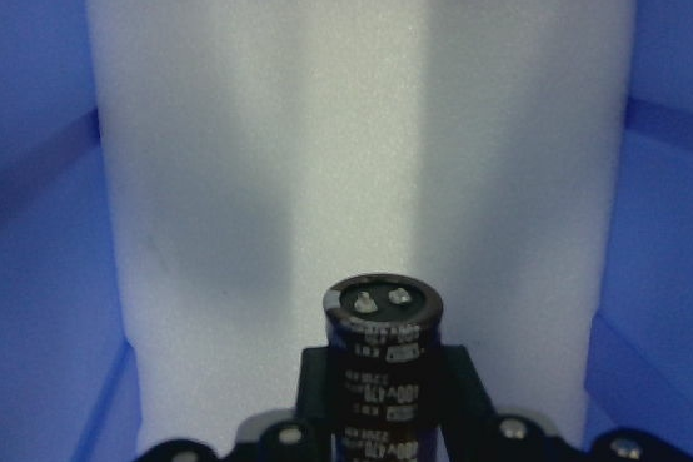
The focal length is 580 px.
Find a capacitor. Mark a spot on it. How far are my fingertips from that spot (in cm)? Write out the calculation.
Where the fingertips would meet: pixel (384, 381), depth ≈ 16.0 cm
Capacitor: pixel (383, 317), depth ≈ 14.0 cm
Ahead = object depth − fingertip depth = 14.0 − 16.0 = -2.0 cm
Right of the fingertips ≈ -0.2 cm
Down from the fingertips ≈ -2.3 cm
Total distance = √(ahead² + right² + down²) = √((-2.0)² + (-0.2)² + (-2.3)²) = 3.1 cm
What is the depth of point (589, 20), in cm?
20.5
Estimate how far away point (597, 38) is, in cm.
20.7
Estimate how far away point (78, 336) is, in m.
0.180
